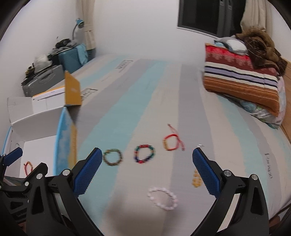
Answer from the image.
what depth is pixel (92, 57) at
Roughly is fine.
about 115 cm

Going by depth from the camera, is pixel (158, 138) the nearer one relative to pixel (135, 195)? Answer yes or no.
no

Which is closer: pixel (97, 126), pixel (94, 197)?
pixel (94, 197)

Depth estimate for pixel (88, 51), please. Roughly is fine.
about 103 cm

Estimate the camera's range to pixel (136, 210). Roughly is fine.
about 20 cm

Length of the straight line joining pixel (94, 197) and pixel (97, 126)? Roughly is fine.
about 26 cm

